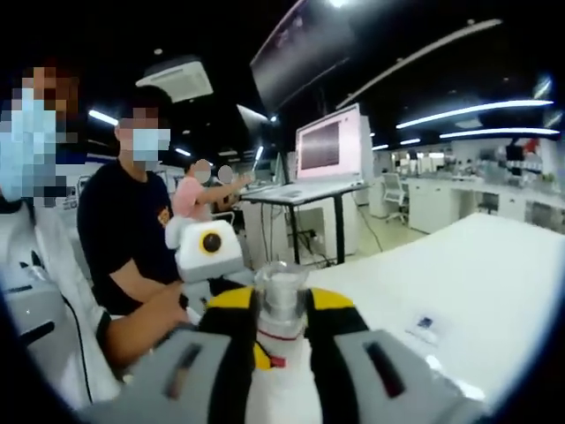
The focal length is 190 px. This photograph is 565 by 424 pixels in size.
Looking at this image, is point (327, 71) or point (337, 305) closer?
point (337, 305)

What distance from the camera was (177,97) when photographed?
214.7cm

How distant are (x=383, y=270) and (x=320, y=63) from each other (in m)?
0.603

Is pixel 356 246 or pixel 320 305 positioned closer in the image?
pixel 320 305

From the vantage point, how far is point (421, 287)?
0.254 metres

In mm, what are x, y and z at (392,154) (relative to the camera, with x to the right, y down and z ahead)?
(3122, -1569, 4402)

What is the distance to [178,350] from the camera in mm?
47

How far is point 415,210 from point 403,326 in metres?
2.795

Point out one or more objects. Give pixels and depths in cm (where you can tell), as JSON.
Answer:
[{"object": "monitor", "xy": [331, 146], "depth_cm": 58.7}, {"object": "packet", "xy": [425, 324]}]

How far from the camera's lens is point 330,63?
0.403m

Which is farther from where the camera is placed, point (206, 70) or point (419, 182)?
point (419, 182)

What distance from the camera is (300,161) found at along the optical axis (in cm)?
75.0

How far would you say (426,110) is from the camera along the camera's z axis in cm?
302.2

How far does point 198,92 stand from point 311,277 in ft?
9.718

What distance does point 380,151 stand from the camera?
14.918 ft

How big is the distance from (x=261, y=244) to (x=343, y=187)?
1.415 meters

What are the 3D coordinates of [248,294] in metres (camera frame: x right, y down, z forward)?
(-0.019, 0.048, 0.097)

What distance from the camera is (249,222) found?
1760 mm
